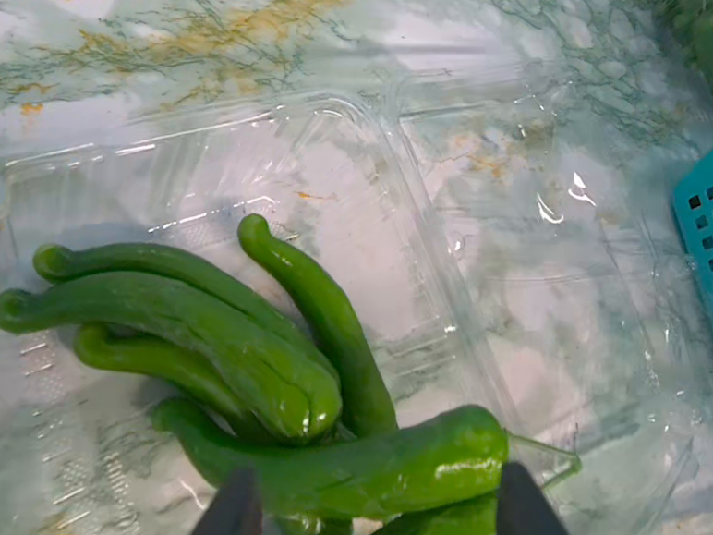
Operator: Could you estimate how far the small green peppers @ x=216, y=336 is from the camera? Report lengths in millimetres. Answer in a sentence.
Robot: It's about 189mm away.
Operator: How far back from the lens is the open container @ x=409, y=163? Report lengths in millimetres. Answer in a sentence.
Robot: It's about 279mm away.
Operator: What's the depth to point x=338, y=330? Report lengths in millimetres. Tell me briefly.
Robot: Roughly 212mm from the viewpoint.
Operator: Under 200mm from the camera, point x=611, y=134? (yes/no)
Robot: no
Operator: Identify the one closer to the camera: point x=5, y=253 or point x=435, y=405. Tell me briefly.
Robot: Point x=5, y=253, I think.
Operator: Would point x=61, y=410 be more than 400mm from the camera in this shot? (yes/no)
Robot: no
